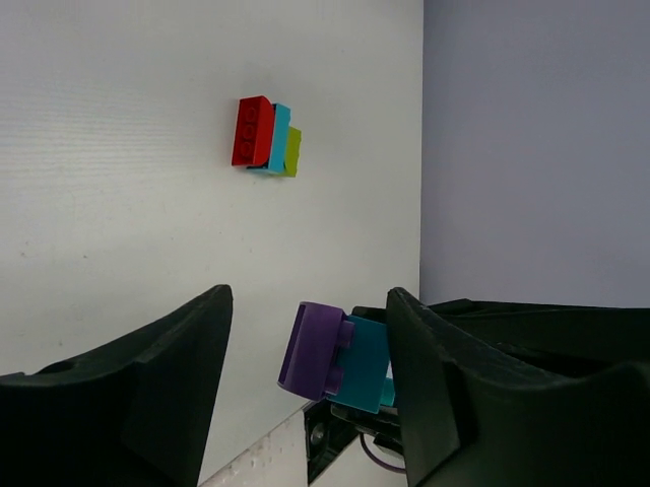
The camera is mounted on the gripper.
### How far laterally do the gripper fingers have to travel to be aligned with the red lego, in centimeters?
5.5 left

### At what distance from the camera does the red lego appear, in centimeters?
35.2

